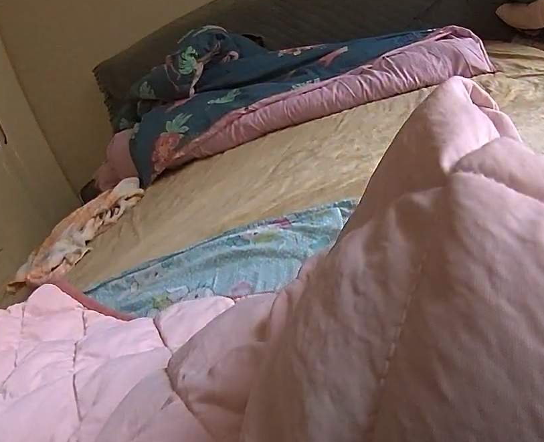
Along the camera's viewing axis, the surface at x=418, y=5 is 160 cm out.
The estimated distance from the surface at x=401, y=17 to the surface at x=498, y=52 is 60 cm.
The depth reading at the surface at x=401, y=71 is 109 cm.
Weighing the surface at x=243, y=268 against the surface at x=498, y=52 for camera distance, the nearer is the surface at x=243, y=268.
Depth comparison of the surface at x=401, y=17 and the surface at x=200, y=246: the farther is the surface at x=401, y=17.
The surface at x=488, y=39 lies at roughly 156 cm from the camera.
